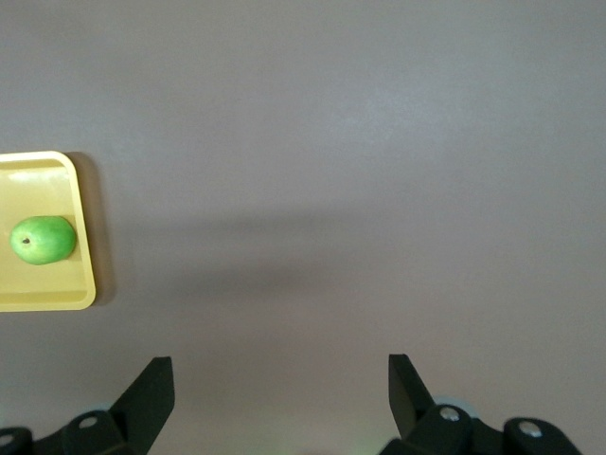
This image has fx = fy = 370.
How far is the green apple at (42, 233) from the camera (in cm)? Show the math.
Real size ≈ 7.4 cm
Edge pixels: (42, 216), (42, 263)
Size in the image = 263 - 216 = 47 px
Distance from the camera = focal length * real size / size in the image = 370 * 7.4 / 47 = 58.3 cm
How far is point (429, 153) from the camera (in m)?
0.541
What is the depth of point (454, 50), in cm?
51.1
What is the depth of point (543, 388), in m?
0.596
